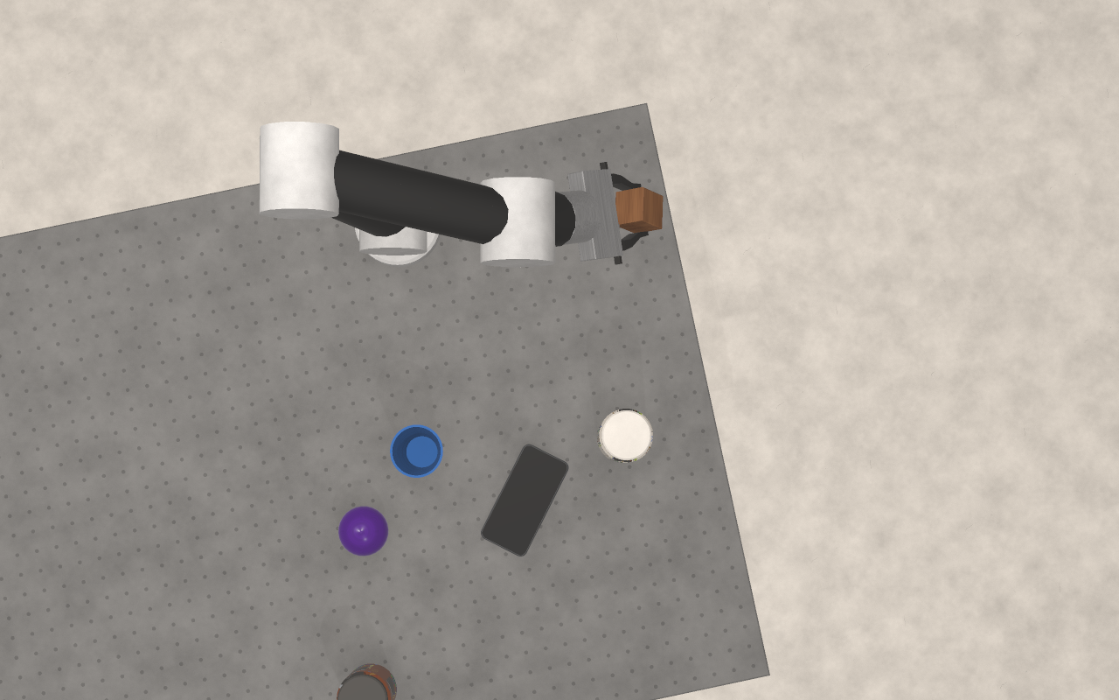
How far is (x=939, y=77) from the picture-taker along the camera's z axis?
3290 mm

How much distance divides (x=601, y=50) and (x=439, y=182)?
1.225 metres

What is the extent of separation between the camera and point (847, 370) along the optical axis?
3.256m

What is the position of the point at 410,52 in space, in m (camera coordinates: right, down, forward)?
(-0.263, -0.525, 3.288)

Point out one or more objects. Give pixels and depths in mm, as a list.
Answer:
- ball (363, 530): 2451 mm
- cube (639, 210): 2379 mm

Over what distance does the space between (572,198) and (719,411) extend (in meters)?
1.068

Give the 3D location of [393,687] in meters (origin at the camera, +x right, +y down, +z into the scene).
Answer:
(-0.219, 0.446, 2.461)

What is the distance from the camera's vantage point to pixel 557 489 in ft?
8.247

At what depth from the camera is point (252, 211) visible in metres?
2.544

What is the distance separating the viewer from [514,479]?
98.98 inches

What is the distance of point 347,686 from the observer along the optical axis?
2.383 m

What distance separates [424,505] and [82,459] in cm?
46.7

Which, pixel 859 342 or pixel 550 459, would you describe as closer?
pixel 550 459

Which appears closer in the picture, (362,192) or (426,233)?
(362,192)

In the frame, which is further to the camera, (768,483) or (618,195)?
(768,483)

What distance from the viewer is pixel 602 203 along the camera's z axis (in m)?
2.327

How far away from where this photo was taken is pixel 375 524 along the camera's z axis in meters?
2.458

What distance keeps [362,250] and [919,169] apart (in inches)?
49.01
